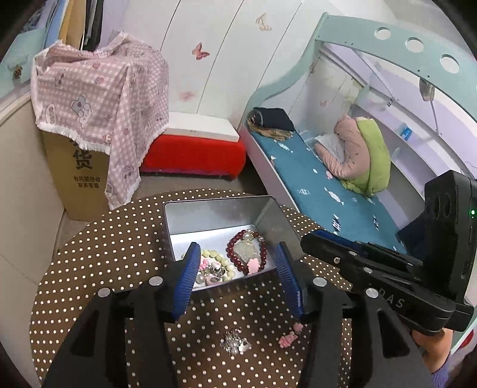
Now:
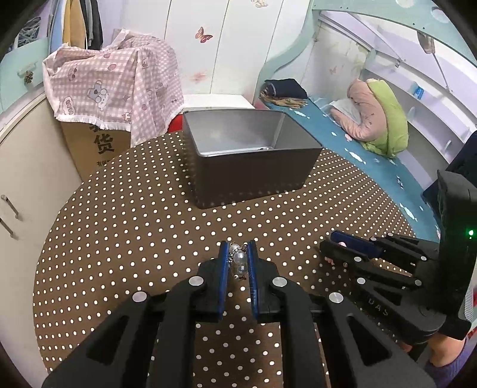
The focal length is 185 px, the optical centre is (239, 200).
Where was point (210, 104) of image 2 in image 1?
[194, 126]
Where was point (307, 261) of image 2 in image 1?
[274, 351]
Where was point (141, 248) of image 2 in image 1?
[129, 341]
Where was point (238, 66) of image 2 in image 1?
[229, 89]
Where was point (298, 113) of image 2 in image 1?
[282, 146]
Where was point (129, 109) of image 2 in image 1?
[111, 130]
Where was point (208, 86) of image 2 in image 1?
[195, 106]
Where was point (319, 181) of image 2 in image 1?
hidden
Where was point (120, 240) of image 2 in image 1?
hidden
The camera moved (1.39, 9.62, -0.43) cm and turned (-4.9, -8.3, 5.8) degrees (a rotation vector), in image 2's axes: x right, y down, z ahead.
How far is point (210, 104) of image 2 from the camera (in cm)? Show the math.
Same point in image 1: (194, 126)
Lens distortion: too large to triangulate
Depth ≈ 114.2 cm
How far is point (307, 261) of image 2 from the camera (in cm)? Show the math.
Same point in image 1: (274, 351)
Lens distortion: too large to triangulate
Depth ≈ 17.1 cm
